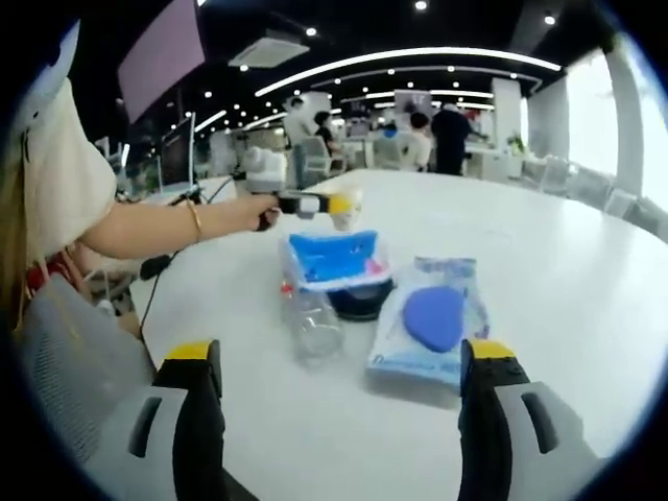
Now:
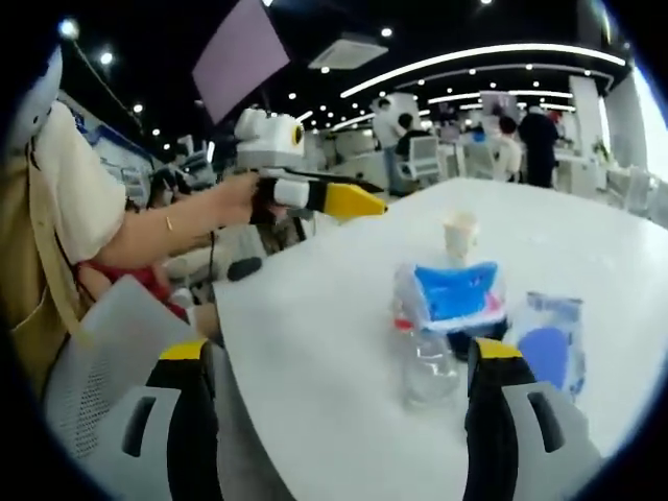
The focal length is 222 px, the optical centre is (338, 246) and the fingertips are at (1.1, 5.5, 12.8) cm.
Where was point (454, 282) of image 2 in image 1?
[333, 249]
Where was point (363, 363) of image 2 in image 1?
[259, 329]
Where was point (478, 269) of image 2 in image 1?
[358, 237]
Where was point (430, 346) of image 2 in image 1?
[309, 304]
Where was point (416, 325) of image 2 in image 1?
[294, 287]
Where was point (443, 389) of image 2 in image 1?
[332, 343]
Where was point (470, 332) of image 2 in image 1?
[352, 291]
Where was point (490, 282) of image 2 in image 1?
[371, 248]
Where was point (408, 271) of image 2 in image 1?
[284, 241]
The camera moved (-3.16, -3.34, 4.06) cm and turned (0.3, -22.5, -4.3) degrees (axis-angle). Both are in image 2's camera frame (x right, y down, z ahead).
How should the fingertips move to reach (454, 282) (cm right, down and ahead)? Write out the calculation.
Same point in image 1: (333, 249)
Lens distortion: too large to triangulate
Depth by eye ≈ 23.7 cm
Right of the camera ≈ 13.8 cm
Down from the camera ≈ 4.3 cm
From the fingertips = (right, down, depth) - fingertips = (13.8, 4.3, 23.7) - (1.1, 5.5, 12.8) = (12.7, -1.2, 10.9) cm
Between the fingers? no
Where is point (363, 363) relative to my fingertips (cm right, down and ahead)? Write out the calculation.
Same point in image 1: (259, 329)
Lens distortion: too large to triangulate
Depth by eye ≈ 23.6 cm
Right of the camera ≈ 3.0 cm
Down from the camera ≈ 14.0 cm
From the fingertips = (right, down, depth) - fingertips = (3.0, 14.0, 23.6) - (1.1, 5.5, 12.8) = (1.9, 8.5, 10.8) cm
Between the fingers? no
